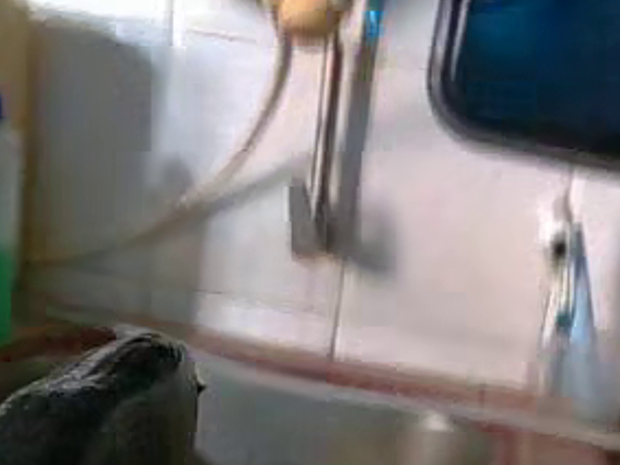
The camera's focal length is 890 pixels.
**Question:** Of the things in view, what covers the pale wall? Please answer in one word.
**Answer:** Tiles

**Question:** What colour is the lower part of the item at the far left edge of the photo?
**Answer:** It is green

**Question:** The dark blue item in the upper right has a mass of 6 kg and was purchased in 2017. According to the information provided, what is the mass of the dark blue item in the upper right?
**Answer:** The dark blue item has a mass of 6 kg.

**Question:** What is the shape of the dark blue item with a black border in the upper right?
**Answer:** Rectangular with rounded corners

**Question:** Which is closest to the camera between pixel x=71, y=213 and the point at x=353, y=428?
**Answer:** When pixel x=71, y=213 and the point at x=353, y=428 are compared by distance to the camera, the closer is the point at x=353, y=428.

